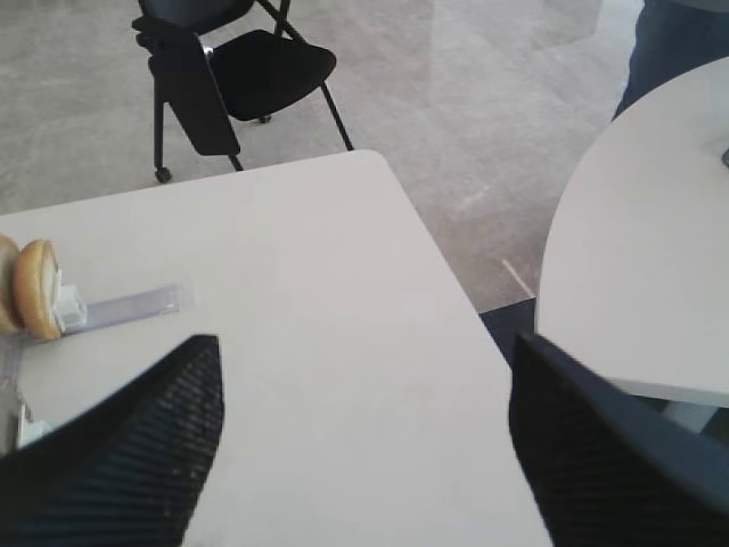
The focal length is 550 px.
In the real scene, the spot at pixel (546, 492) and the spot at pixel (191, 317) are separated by 0.513 m, point to point.
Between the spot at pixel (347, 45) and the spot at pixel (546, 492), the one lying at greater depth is the spot at pixel (347, 45).
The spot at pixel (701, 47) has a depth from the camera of 1.151 m.
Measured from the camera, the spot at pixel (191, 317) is 0.569 m away.
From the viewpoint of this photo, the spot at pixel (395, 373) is 0.519 m away.
